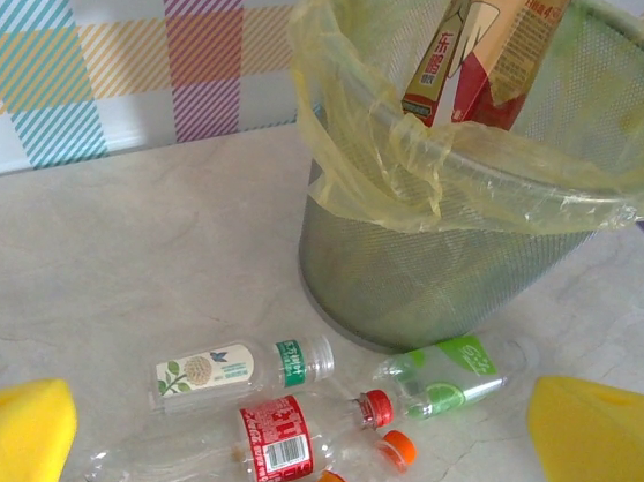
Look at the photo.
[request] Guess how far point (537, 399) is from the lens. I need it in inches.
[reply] Somewhere near 3.7 inches.
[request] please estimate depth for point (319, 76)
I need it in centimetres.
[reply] Approximately 27.5 centimetres.
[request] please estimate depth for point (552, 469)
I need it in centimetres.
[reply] It's about 9.0 centimetres away.
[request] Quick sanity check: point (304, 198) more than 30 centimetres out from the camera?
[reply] yes
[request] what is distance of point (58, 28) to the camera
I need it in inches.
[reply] Estimated at 16.3 inches.
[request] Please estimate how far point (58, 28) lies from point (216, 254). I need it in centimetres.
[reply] About 27.2 centimetres.
